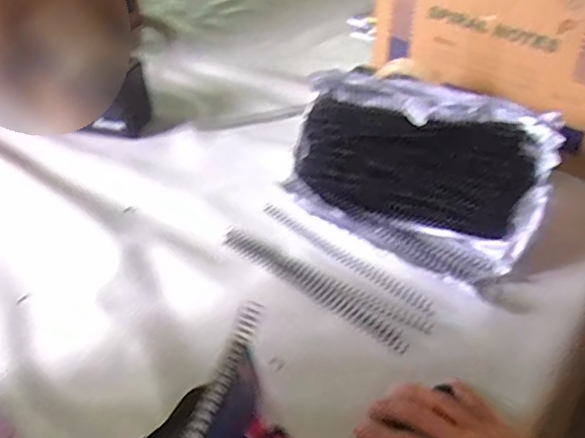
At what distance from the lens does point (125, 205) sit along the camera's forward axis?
672mm

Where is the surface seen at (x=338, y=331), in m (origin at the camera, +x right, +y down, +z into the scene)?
(0.042, 0.103, 0.526)

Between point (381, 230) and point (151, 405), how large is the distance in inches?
11.32

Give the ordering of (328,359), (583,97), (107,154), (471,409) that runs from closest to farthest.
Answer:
(471,409)
(328,359)
(583,97)
(107,154)

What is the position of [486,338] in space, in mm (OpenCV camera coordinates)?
(173, 107, 517)

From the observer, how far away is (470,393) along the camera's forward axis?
1.515 feet

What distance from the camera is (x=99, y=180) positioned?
71.7 centimetres

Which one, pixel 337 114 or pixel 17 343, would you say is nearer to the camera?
pixel 17 343

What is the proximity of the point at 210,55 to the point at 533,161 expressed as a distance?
582 mm

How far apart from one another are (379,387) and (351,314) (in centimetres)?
8.1

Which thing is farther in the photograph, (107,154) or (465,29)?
(107,154)

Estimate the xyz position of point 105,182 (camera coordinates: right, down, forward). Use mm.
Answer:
(-231, -46, 714)

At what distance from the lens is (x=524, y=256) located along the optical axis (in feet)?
1.892

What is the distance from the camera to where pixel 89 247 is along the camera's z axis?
2.019 ft

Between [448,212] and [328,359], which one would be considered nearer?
[328,359]

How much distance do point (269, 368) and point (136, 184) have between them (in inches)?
12.51

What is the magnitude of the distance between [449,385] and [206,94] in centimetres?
58.2

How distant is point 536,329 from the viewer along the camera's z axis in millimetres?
522

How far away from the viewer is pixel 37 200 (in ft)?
2.210

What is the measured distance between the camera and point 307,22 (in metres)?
1.111

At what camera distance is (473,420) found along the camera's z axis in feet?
1.420

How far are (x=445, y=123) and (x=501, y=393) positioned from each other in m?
0.287

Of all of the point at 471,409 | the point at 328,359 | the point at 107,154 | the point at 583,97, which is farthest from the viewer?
the point at 107,154
